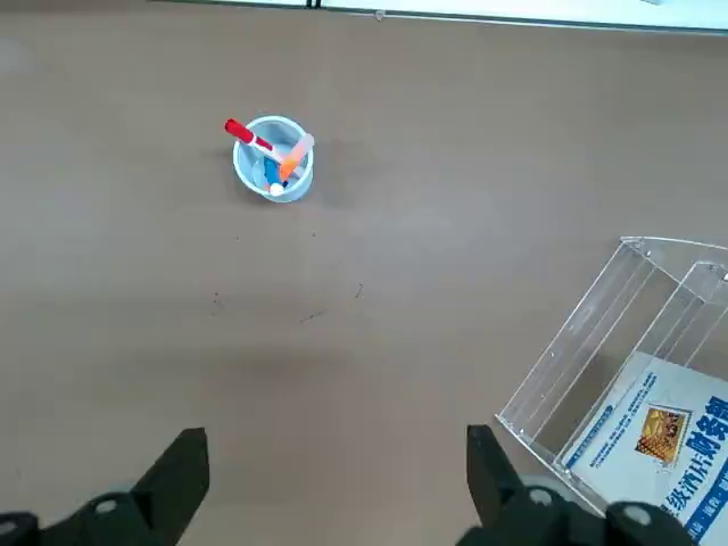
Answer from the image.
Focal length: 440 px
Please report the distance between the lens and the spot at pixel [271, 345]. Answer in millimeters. Roughly 606 millimeters
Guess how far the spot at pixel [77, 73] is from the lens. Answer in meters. Roughly 0.579 meters
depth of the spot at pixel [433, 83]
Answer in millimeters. Roughly 603 millimeters
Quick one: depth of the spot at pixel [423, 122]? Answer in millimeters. Roughly 604 millimeters
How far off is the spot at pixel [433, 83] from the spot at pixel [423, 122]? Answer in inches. Roughly 2.2 inches
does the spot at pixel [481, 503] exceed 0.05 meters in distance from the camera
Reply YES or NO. YES
